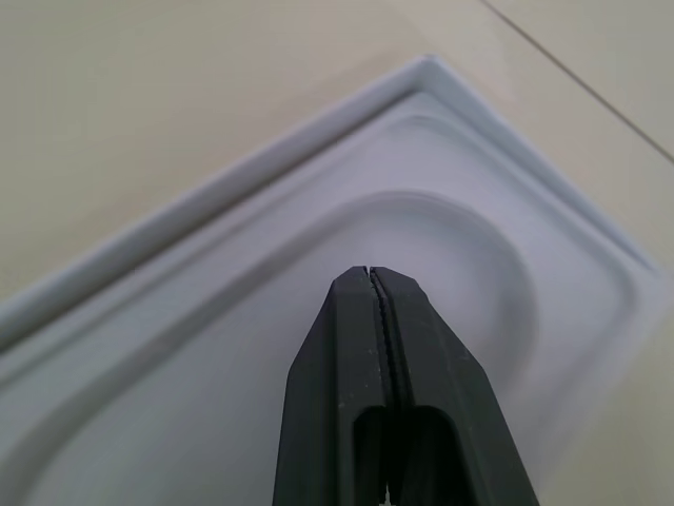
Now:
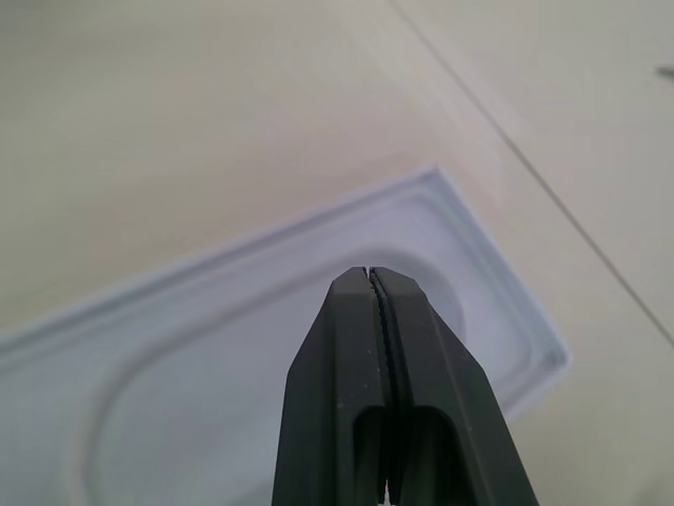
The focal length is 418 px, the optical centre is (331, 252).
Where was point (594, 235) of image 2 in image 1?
[644, 125]
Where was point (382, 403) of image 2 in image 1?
on the gripper
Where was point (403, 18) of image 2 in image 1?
out of view
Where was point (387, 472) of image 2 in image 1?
on the gripper
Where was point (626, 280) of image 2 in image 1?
out of view
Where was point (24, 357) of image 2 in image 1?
out of view
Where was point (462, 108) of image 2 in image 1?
out of view
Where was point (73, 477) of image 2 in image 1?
out of view
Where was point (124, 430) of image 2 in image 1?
out of view
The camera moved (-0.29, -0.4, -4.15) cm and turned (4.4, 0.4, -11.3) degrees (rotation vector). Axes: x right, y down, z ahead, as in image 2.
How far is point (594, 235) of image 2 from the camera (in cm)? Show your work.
Same point in image 1: (644, 125)
Lens distortion: small
Without the rotation = (644, 125) rotated by (-4.4, -0.4, 11.3) degrees = (650, 221)
Disparity in x = 650 − 594 = 56 px
Pixels from centre = 650 − 331 = 319 px
Depth = (focal length × move right − pixels from centre × move ahead) ÷ disparity = (418 × (-0.29) − 319 × (-4.15)) ÷ 56 = (-121.22 − (-1323.85)) ÷ 56 = 1202.63 ÷ 56 = 21.5 cm
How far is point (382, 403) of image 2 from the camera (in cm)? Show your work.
Same point in image 1: it moves with the camera, so can't triangulate
Depth ≈ 5.8 cm
